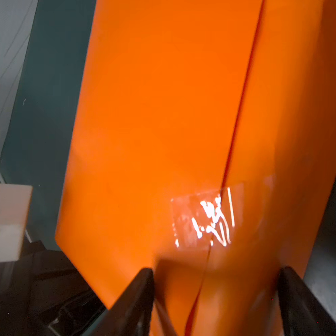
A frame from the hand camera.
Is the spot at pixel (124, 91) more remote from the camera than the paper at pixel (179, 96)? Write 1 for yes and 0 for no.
1
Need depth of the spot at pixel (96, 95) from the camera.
about 13.0 centimeters
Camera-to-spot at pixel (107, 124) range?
about 12.2 centimeters
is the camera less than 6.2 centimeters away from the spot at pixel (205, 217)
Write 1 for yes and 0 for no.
0
